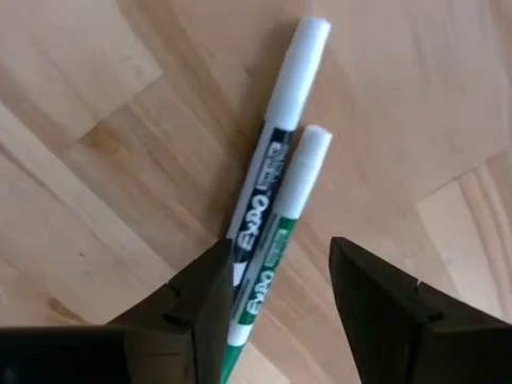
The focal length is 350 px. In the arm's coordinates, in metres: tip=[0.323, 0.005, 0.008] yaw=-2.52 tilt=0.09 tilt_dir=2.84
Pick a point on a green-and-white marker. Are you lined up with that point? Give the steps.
Green-and-white marker: at (312, 149)
Spot straight below the gripper: (280, 232)
Error right in the picture ≈ 0.010 m
Error up in the picture ≈ 0.029 m
Picture right, in the arm's axes = (cos(yaw), sin(yaw)) = (cos(-2.52), sin(-2.52)) = (-0.813, -0.582)
Picture up, in the arm's axes = (-sin(yaw), cos(yaw)) = (0.582, -0.813)
Move = error right · picture right + error up · picture up = 0.010 · (-0.813, -0.582) + 0.029 · (0.582, -0.813) = (0.009, -0.029) m
New position = tip + move = (0.323, 0.005) + (0.009, -0.029) = (0.332, -0.024) m
Distance to move = √(0.009² + (-0.029)²) = 0.030 m
Lined up (within 0.02 m)? 0.030 ≥ 0.02, so no
